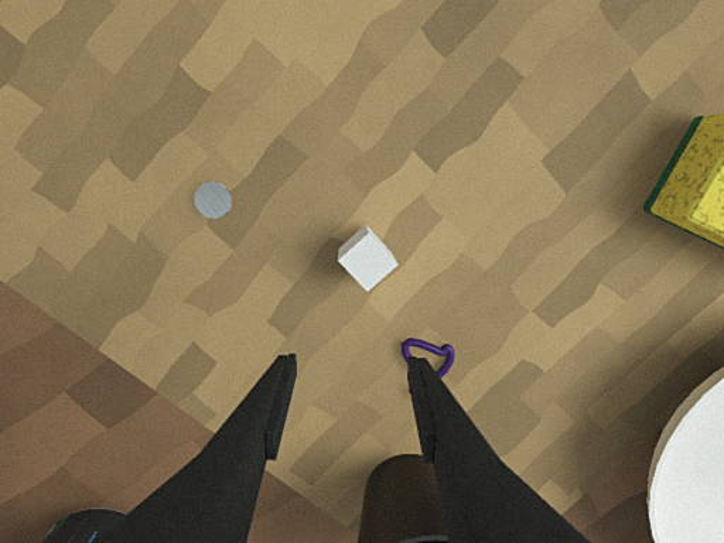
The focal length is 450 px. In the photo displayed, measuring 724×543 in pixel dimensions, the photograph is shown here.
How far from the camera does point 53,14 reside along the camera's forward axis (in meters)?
0.22

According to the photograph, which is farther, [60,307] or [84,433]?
[84,433]

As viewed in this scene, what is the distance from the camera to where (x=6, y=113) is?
233mm

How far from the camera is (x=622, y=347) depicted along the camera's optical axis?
28.2 cm

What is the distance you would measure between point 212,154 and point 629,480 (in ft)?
1.11

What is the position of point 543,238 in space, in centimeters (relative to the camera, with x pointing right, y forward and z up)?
(10.5, 26.2, 1.9)

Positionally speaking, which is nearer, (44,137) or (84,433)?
(44,137)

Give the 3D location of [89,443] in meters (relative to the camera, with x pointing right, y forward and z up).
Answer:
(-0.169, 0.282, -0.107)

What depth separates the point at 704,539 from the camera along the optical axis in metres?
0.30

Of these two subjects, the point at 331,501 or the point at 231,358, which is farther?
the point at 331,501

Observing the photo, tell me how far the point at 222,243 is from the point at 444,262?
4.99 inches

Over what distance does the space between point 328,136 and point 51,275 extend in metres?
0.17

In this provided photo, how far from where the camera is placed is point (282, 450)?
289 mm

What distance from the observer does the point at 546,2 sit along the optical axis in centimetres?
23.2

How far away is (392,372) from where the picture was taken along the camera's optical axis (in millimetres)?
279

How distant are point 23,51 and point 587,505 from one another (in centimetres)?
43.0

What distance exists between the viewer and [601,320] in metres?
0.28
